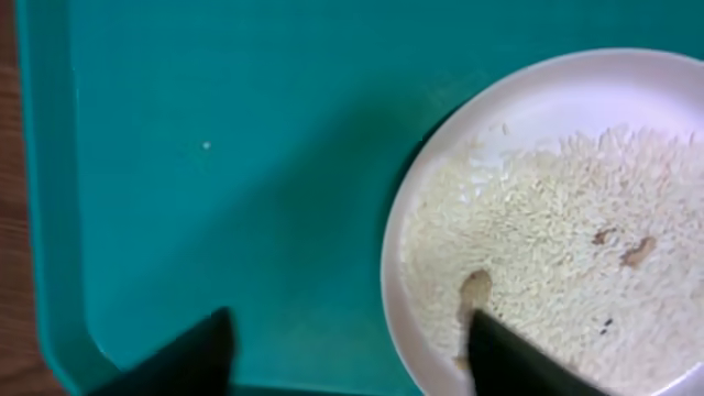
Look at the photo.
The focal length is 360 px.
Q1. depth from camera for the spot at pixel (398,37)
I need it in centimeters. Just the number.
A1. 17.1

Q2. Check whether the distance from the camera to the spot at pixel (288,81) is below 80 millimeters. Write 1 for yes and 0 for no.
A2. 0

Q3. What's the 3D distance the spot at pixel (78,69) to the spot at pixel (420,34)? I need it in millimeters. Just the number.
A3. 173

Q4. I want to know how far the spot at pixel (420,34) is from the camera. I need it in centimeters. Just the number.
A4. 17.0

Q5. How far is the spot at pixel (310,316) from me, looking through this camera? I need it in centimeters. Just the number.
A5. 18.6

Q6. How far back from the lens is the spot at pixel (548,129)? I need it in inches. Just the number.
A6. 6.7

